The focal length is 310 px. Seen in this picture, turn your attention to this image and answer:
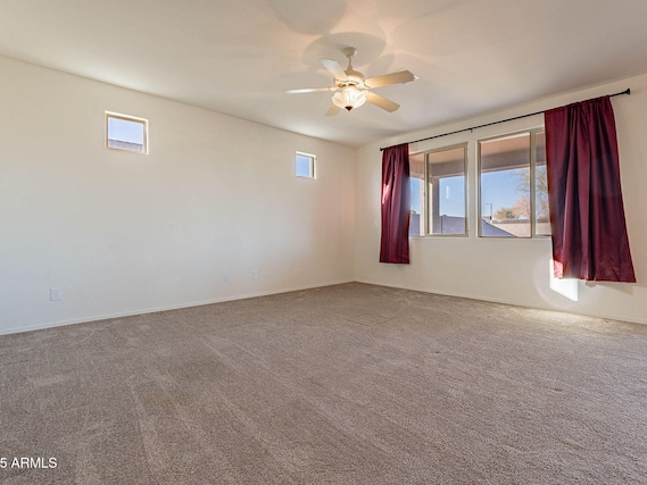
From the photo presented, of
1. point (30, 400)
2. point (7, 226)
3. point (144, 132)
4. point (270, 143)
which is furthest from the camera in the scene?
point (270, 143)

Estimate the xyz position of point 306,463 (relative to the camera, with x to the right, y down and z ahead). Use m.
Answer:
(-0.07, 0.99, 1.39)

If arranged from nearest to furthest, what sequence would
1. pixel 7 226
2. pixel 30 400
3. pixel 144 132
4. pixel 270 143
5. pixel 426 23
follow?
pixel 30 400
pixel 426 23
pixel 7 226
pixel 144 132
pixel 270 143

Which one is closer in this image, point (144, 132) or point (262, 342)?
point (262, 342)

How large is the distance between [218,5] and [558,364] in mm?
3880

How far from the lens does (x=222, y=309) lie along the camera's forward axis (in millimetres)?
4319

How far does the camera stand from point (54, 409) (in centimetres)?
189

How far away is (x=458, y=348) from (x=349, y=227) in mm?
4152

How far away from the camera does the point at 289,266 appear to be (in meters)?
5.64

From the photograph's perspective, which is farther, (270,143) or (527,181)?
(270,143)

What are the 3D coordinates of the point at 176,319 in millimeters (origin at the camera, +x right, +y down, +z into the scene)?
(-1754, 932, 3832)

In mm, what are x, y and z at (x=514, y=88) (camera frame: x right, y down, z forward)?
(2358, -1903, 3703)

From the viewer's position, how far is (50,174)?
358cm

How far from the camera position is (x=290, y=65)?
3294 mm

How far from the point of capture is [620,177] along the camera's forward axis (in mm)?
3451

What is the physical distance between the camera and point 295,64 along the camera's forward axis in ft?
10.7

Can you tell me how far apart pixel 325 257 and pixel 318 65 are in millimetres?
3645

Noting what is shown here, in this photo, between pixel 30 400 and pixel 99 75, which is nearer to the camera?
pixel 30 400

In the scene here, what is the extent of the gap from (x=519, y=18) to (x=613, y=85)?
2065 mm

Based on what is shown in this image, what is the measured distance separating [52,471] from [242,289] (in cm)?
368

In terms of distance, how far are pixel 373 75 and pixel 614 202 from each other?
3.15 metres

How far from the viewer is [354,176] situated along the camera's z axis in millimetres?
6681

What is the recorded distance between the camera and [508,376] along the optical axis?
2.16m
